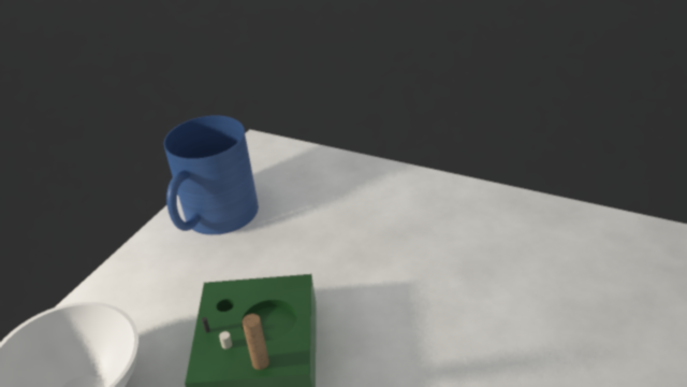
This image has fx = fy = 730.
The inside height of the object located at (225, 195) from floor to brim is 96 mm.
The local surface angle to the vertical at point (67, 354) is 45°.
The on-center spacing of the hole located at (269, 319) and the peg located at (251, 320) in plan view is 47 mm.
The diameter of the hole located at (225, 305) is 16 mm.
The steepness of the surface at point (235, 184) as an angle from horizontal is 90°.
